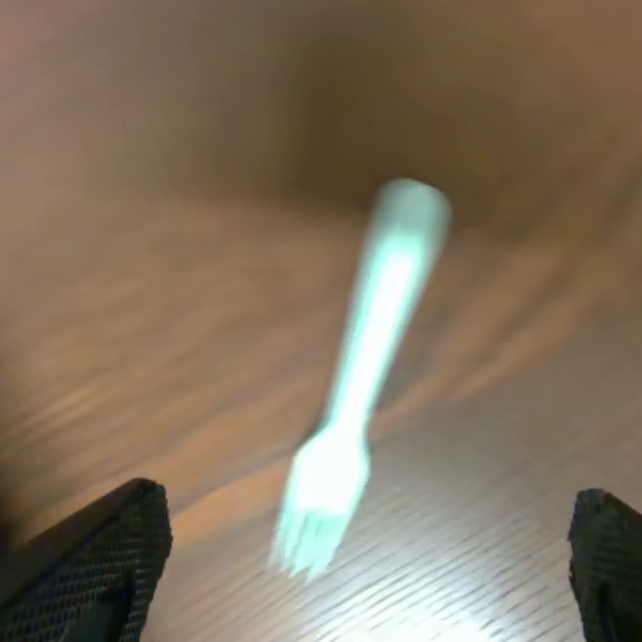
Query: Is the robot's tool lined up with the handle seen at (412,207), allowing 5 cm of error?
Result: yes
Query: Along the gripper's pointing direction, how far is the fingertip plane from the handle (cm)? Just the number.
Result: 16.9
